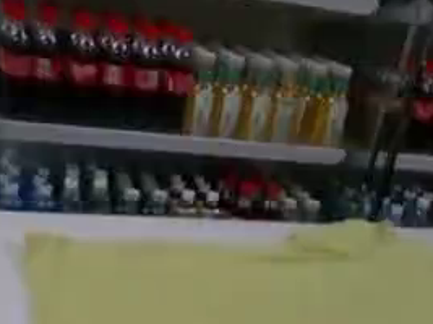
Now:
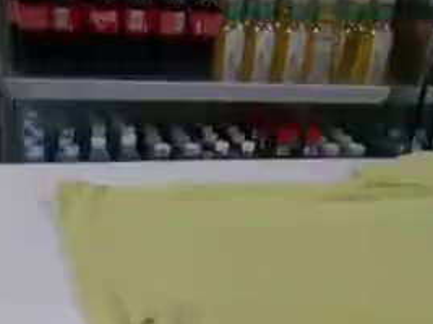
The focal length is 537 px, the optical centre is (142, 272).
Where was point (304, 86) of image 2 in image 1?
[266, 145]
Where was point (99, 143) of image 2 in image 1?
[72, 184]
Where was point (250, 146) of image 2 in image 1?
[215, 196]
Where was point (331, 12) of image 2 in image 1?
[293, 80]
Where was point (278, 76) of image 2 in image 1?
[242, 135]
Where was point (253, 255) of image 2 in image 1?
[191, 308]
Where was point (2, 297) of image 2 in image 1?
out of view
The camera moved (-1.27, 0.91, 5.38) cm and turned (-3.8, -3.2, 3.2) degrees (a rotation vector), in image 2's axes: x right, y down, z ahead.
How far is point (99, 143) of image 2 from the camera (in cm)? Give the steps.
Same point in image 1: (72, 184)
Lens distortion: small
Corrected for the turn = (72, 184) rotated by (3.8, 3.2, -3.2) degrees = (96, 151)
Shift in y = 151 - 143 = 8 px, too small to triangulate
Depth by eye ≈ 121.9 cm
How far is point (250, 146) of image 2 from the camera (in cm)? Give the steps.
Same point in image 1: (215, 196)
Lens distortion: small
Corrected for the turn = (215, 196) rotated by (3.8, 3.2, -3.2) degrees = (241, 154)
Shift in x = 241 - 250 = -9 px, too small to triangulate
Depth by eye ≈ 129.2 cm
